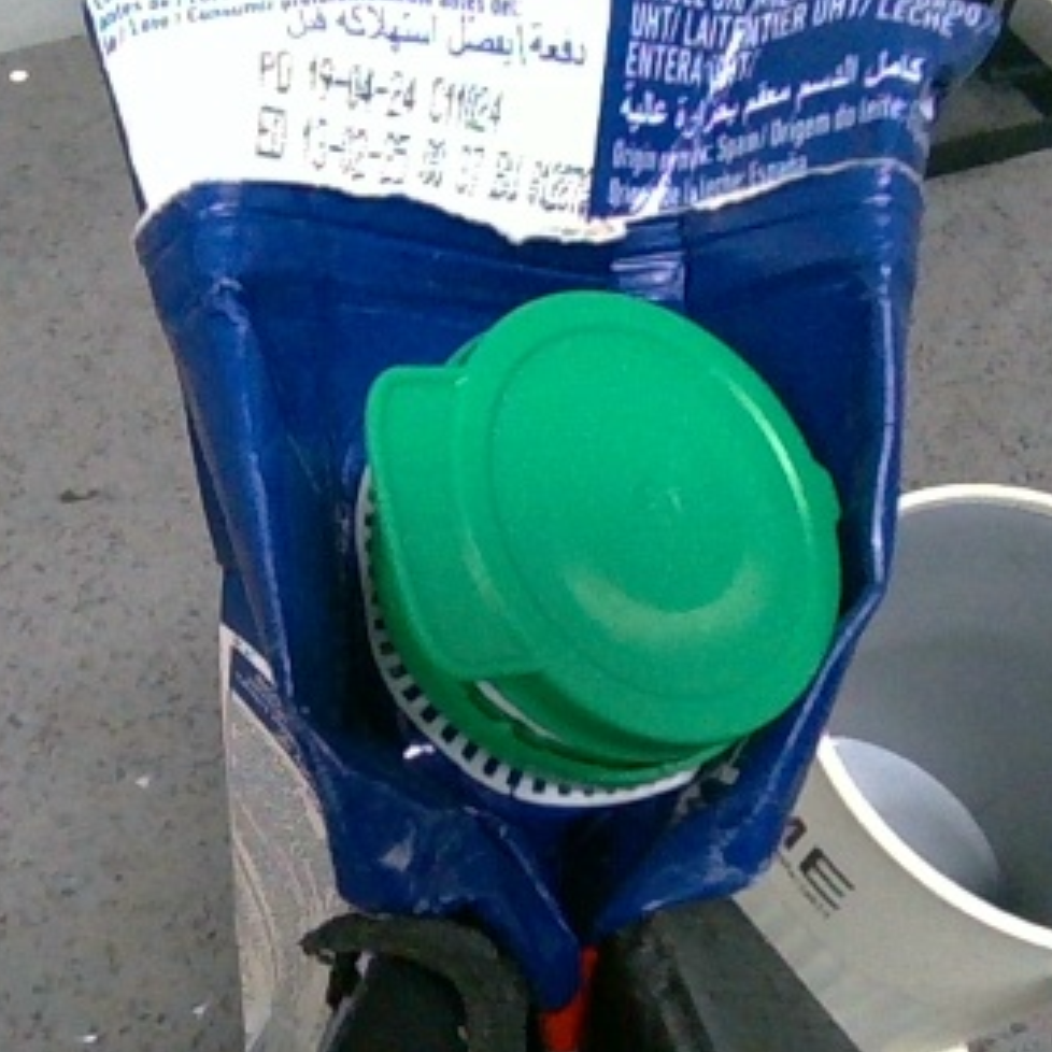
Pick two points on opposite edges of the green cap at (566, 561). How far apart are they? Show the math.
Real span ≈ 3.1 cm
Edge pixels: (372, 654), (808, 446)
Apparent span = √((808 − 372)² + (654 − 446)²) = 483 px
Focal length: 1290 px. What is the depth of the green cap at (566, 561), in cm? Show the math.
Distance = focal length × real span / apparent span = 1290 × 3.1 / 483 = 8.3 cm
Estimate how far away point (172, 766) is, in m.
0.290
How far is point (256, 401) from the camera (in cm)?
7.9
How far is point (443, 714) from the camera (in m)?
0.080
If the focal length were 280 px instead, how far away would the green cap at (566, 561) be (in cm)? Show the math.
Distance = focal length × real span / apparent span = 280 × 3.1 / 483 = 1.8 cm
